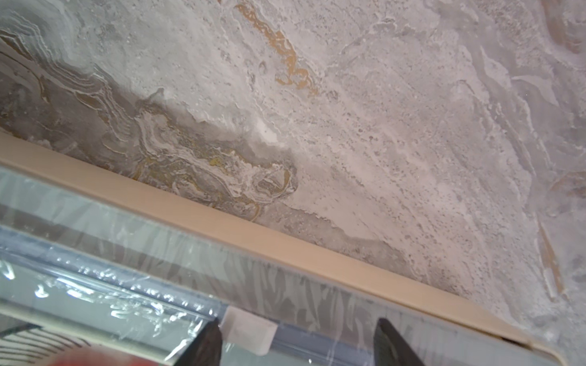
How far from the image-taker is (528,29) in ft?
0.603

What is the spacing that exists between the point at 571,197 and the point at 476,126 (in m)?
0.084

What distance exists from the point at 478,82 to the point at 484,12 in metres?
0.045

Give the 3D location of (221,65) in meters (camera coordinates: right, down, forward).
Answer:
(-0.044, -0.068, 0.167)

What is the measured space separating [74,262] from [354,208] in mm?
142

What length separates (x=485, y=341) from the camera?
0.114 m

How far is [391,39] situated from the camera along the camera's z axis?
0.176 meters

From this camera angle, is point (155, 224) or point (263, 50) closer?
point (155, 224)

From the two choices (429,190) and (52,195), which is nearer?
(52,195)

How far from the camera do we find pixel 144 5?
163 millimetres

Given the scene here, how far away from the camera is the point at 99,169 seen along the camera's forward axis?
153 mm

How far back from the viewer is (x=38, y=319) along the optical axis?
0.335 ft

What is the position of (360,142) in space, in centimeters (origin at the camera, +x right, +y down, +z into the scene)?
(4.4, -2.5, 17.4)

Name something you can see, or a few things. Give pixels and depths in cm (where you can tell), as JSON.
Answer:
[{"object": "dispenser box", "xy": [243, 234]}, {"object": "plastic wrap", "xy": [117, 300], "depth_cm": 10.1}]

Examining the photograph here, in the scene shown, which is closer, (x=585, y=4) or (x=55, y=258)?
(x=55, y=258)

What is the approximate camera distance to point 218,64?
167 mm

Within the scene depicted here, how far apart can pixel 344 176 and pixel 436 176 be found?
0.062 m

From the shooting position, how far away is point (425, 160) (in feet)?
0.582
